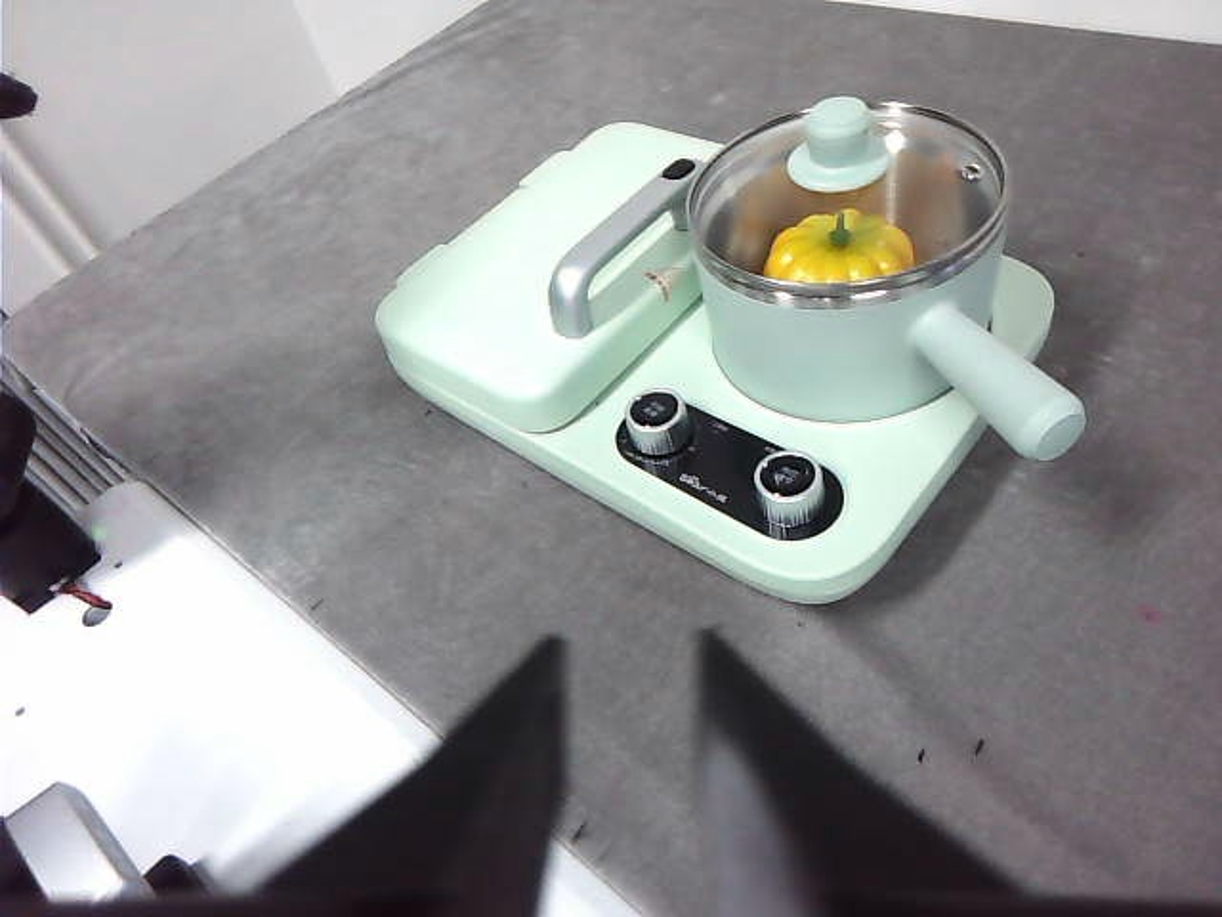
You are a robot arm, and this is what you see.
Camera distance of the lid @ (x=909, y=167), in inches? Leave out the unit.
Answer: 18.1
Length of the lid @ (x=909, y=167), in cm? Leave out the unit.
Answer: 15.6
